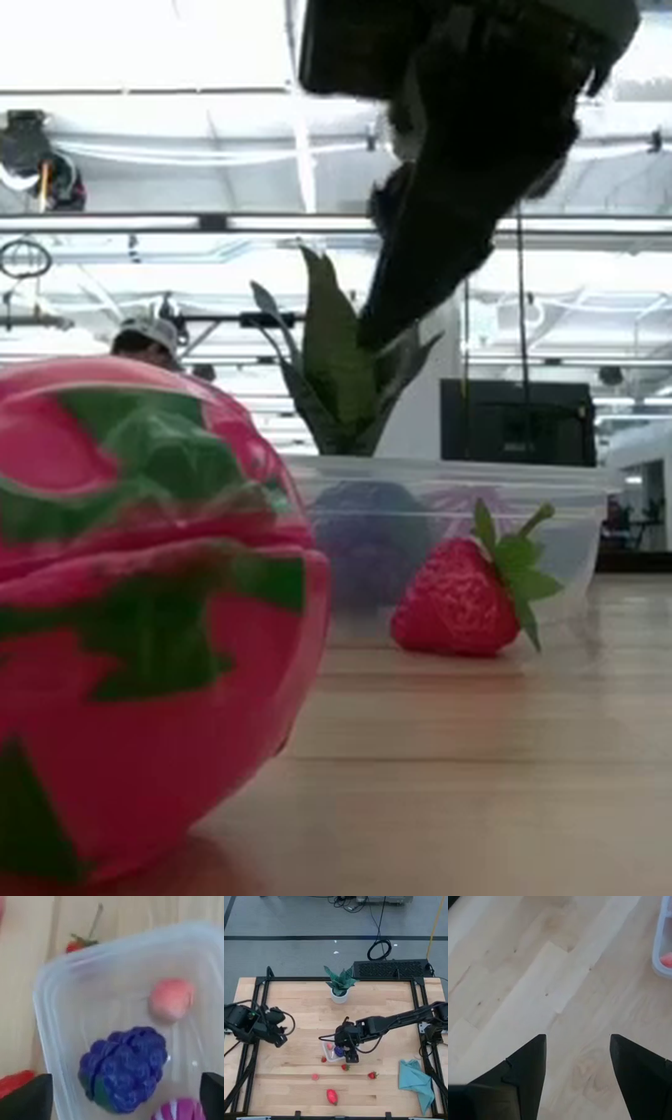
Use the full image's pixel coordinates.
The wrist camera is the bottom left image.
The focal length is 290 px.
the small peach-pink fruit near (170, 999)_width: 3 cm.
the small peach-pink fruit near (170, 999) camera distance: 19 cm.
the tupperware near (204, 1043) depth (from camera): 21 cm.
